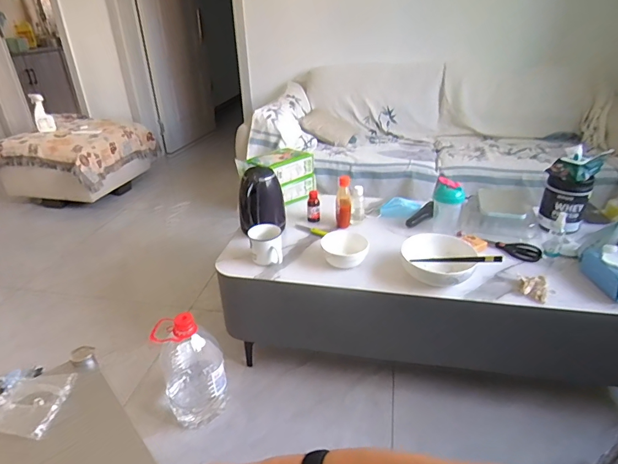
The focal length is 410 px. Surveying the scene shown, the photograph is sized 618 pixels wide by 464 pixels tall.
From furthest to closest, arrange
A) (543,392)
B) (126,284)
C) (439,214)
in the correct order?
(126,284) → (439,214) → (543,392)

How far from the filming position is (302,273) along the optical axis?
118.5cm

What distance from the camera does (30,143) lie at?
7.302 feet

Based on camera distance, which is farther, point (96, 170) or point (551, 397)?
point (96, 170)

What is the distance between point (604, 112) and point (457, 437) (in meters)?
1.648

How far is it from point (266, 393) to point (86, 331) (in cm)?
67.7

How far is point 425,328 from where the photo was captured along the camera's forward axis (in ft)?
3.601

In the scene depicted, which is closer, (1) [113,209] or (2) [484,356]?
(2) [484,356]

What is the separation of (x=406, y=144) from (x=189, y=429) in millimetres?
1713

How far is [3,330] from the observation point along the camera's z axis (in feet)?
5.279

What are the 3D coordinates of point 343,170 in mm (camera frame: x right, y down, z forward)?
(171, -300, 1990)

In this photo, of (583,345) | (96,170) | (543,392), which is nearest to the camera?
(583,345)

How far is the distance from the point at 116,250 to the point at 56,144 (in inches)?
27.75

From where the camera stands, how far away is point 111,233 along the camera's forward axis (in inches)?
87.10

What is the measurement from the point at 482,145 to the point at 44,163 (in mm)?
2390

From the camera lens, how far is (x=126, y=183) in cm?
255.7

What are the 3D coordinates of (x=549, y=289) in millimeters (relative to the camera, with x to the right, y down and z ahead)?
(615, 147, 1038)

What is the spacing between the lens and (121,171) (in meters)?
2.453

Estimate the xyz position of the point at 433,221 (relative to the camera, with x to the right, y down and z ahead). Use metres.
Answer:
(0.429, -0.035, 1.406)

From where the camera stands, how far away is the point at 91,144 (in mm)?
2264

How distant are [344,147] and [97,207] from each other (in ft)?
4.963

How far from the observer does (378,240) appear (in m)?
1.359
